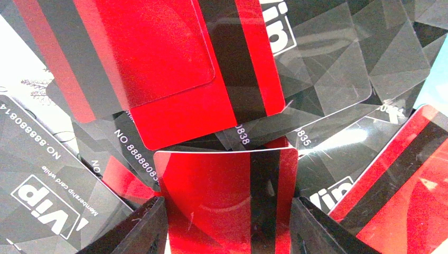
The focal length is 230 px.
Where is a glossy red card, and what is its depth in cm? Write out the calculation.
Position in the image: (123, 48)
Edges: (46, 62), (196, 13)
Apparent size = √((196 - 46)² + (62 - 13)²) = 158 px
Actual size ≈ 5.5 cm
Depth = focal length × actual size / apparent size = 230 × 5.5 / 158 = 8.0 cm
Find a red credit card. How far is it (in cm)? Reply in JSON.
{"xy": [229, 198], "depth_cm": 9.0}
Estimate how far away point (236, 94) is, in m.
0.080
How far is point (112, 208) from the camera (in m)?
0.097
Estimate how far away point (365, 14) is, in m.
0.074
